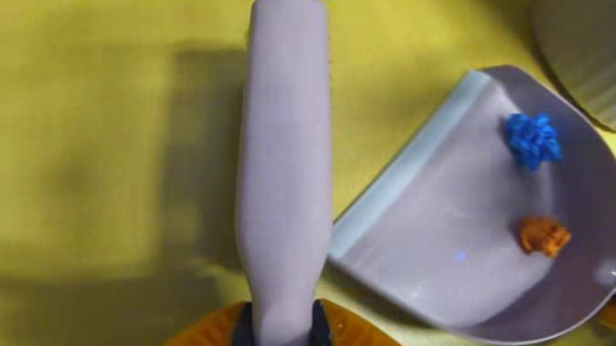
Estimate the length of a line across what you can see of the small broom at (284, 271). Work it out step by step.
Physical size ≈ 2.5 cm
Endpoints: (245, 271), (322, 271)
Size in the image = 322 - 245 = 77 px
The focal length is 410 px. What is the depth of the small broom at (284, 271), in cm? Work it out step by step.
Distance = focal length × physical size / size in the image = 410 × 2.5 / 77 = 13.3 cm
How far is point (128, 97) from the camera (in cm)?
21.9
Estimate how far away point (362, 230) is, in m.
0.211
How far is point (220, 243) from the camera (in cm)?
19.6
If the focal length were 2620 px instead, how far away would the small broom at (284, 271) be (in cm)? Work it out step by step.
Distance = focal length × physical size / size in the image = 2620 × 2.5 / 77 = 85.1 cm
